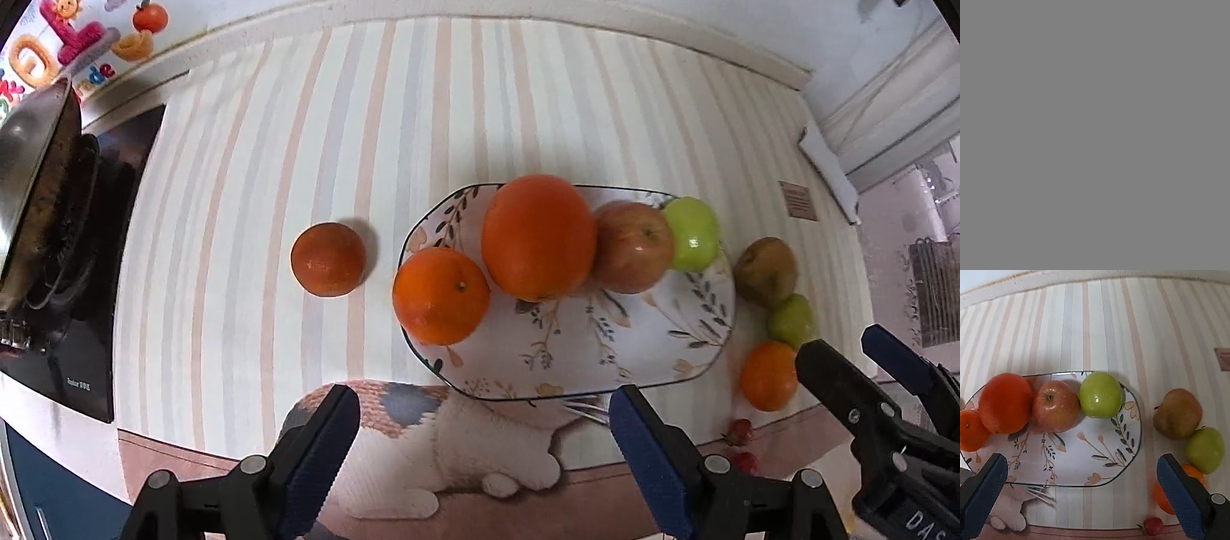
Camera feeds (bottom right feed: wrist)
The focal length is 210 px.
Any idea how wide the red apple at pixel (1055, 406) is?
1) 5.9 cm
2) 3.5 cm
1
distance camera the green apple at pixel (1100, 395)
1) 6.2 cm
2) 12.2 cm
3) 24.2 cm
3
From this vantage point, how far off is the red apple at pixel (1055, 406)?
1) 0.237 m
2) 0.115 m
1
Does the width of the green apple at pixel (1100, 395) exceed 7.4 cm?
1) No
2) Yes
1
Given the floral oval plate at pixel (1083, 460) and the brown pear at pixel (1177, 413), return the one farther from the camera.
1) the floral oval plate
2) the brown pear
1
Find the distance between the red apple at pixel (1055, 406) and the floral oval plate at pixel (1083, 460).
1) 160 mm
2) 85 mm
2
